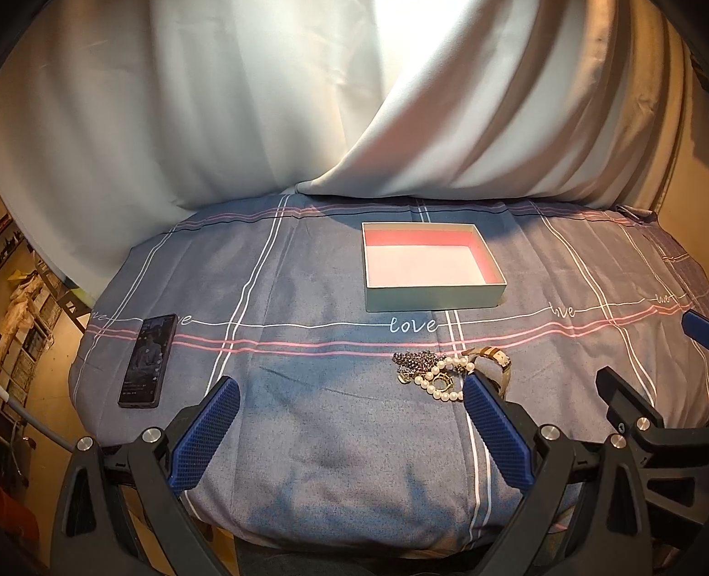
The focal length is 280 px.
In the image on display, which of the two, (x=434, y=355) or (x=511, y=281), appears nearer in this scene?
(x=434, y=355)

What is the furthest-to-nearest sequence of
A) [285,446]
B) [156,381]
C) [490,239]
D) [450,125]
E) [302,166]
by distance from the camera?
[302,166] → [490,239] → [450,125] → [156,381] → [285,446]

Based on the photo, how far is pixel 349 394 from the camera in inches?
11.42

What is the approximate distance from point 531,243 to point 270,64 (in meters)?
0.58

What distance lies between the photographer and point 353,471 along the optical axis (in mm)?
224

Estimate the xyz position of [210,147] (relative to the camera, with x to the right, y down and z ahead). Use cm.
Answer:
(-28.9, -28.7, 46.0)

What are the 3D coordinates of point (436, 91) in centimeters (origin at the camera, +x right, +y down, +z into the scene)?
(11.1, -26.7, 29.9)

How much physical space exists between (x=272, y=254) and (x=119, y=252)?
41.9cm

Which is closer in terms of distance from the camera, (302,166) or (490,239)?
(490,239)

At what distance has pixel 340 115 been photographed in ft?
1.57

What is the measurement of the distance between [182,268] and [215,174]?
22.6 cm

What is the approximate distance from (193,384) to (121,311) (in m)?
0.29

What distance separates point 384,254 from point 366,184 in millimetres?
152

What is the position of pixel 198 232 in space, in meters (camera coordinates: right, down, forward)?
(-0.362, -0.132, 0.572)

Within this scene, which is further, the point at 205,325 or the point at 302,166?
the point at 302,166

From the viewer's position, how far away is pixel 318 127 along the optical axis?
47.6cm

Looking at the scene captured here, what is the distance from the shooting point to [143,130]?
1.210 ft

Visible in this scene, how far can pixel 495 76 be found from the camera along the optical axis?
11.25 inches

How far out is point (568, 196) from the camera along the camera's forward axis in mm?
556

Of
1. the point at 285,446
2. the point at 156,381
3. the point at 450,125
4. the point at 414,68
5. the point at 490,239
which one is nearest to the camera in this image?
the point at 285,446

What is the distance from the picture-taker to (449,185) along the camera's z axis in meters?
0.49

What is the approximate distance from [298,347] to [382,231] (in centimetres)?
23.8

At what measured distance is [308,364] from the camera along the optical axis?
32.3cm
